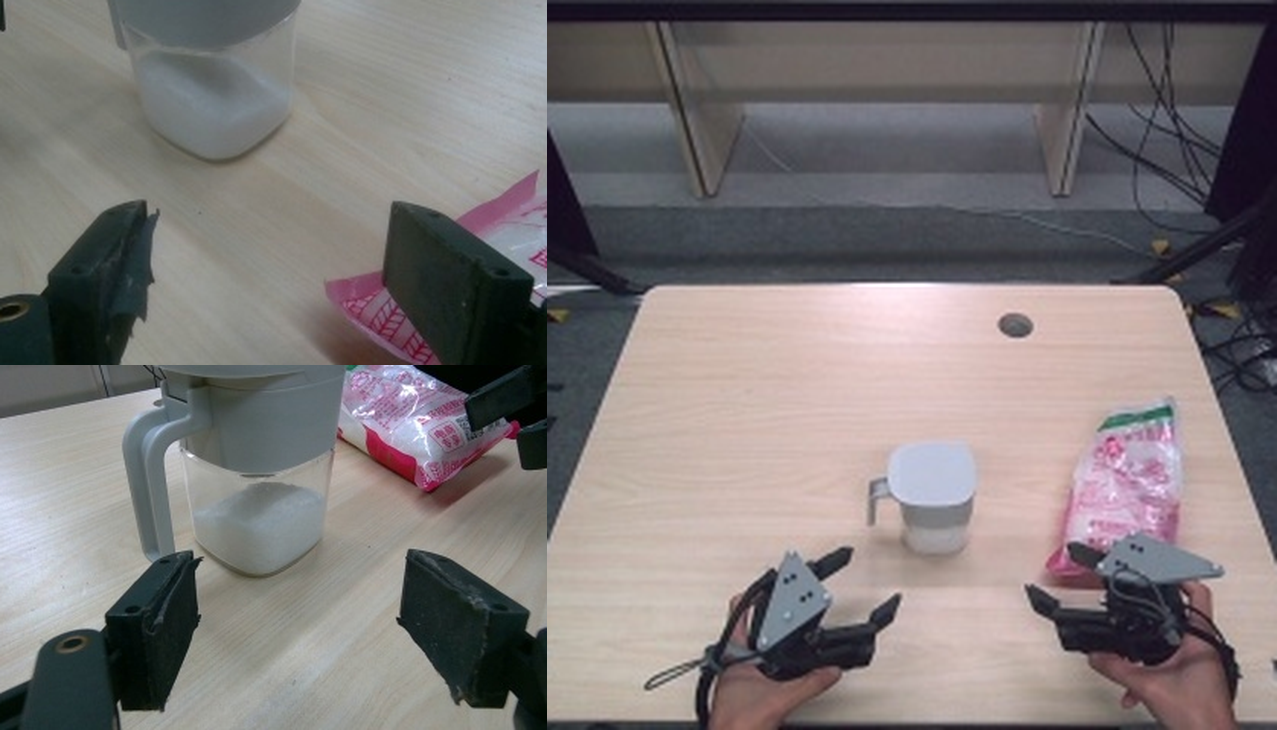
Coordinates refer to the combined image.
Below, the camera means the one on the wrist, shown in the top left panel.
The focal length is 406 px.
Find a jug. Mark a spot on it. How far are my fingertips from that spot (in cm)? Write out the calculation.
Where the fingertips would meet: pixel (262, 222), depth ≈ 11.2 cm
Jug: pixel (214, 65), depth ≈ 18.5 cm
Ahead = object depth - fingertip depth = 18.5 - 11.2 = 7.3 cm
Right of the fingertips ≈ -1.6 cm
Down from the fingertips ≈ -6.7 cm
Straight-line distance = √(ahead² + right² + down²) = √(7.3² + (-1.6)² + (-6.7)²) = 10.0 cm
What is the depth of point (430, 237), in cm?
8.3
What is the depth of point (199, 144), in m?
0.210
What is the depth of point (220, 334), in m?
0.160
